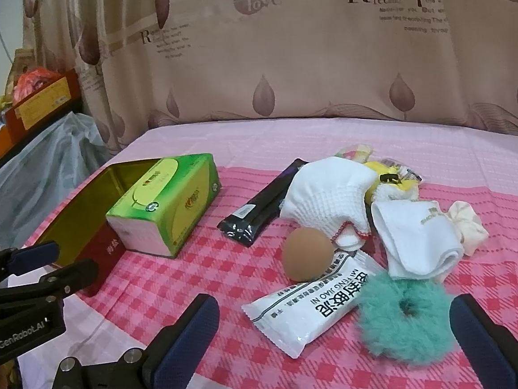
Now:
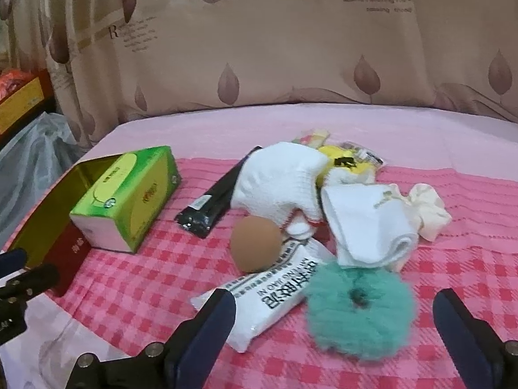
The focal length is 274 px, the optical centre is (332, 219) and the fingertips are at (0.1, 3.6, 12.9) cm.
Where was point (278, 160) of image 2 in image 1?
[329, 174]
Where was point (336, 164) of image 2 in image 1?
[382, 180]
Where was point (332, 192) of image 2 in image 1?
[383, 207]
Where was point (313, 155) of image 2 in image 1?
[364, 170]
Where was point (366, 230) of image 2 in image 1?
[416, 244]
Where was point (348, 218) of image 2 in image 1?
[399, 233]
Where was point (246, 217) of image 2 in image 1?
[297, 228]
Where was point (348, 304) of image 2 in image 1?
[400, 313]
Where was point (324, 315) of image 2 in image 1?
[377, 322]
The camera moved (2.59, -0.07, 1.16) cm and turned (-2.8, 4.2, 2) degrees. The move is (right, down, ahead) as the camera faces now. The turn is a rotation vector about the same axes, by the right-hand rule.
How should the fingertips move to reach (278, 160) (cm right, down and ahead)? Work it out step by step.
Match in image 1: (329, 174)
Lens distortion: too large to triangulate
Depth by eye ≈ 23.6 cm
Right of the camera ≈ -4.9 cm
Down from the camera ≈ -5.3 cm
Offset = (right, down, depth) - fingertips = (-4.9, -5.3, 23.6) - (0.1, 3.6, 12.9) = (-5.0, -8.9, 10.7) cm
If I closed now, would that point be between the fingertips? no
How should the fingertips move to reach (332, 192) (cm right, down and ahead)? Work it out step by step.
Match in image 1: (383, 207)
Lens distortion: small
Corrected for the turn = (383, 207) rotated by (2.8, -4.2, -2) degrees = (362, 192)
Parallax in x = 362 - 332 = 30 px
Pixels from centre = 362 - 332 = 30 px
Depth = (focal length × move right - pixels from centre × move ahead) / parallax = (274 × 2.59 - 30 × 1.16) / 30 = (709.66 - 34.8) / 30 = 674.86 / 30 = 22.5 cm
Right of the camera = (x - centre x) × depth / focal length = (332 - 332) × 22.5 / 274 = 0.0 cm
Down from the camera = (y - centre y) × depth / focal length = (192 - 219) × 22.5 / 274 = -2.2 cm
Offset = (right, down, depth) - fingertips = (0.0, -2.2, 22.5) - (0.1, 3.6, 12.9) = (-0.1, -5.8, 9.6) cm
If I closed now, would that point be between the fingertips? no
